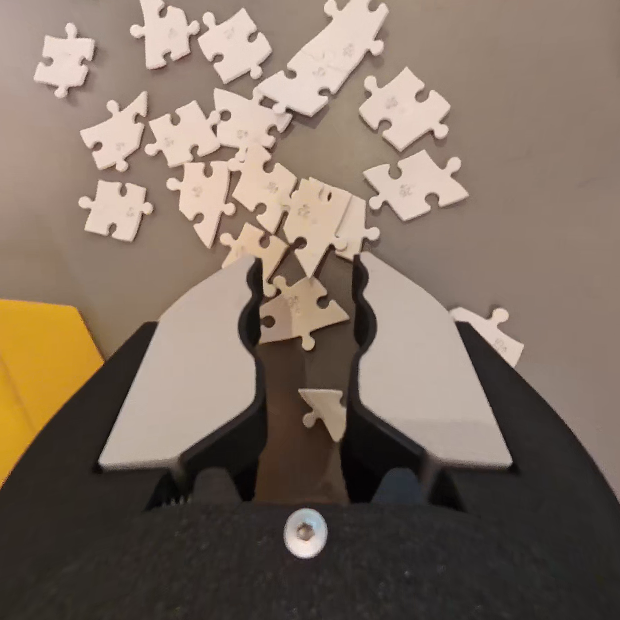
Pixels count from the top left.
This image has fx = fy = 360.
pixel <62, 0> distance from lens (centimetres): 17.9
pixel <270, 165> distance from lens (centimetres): 16.0
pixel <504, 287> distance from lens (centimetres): 14.2
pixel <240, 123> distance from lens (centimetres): 15.9
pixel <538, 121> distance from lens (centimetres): 13.8
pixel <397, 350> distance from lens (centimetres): 8.5
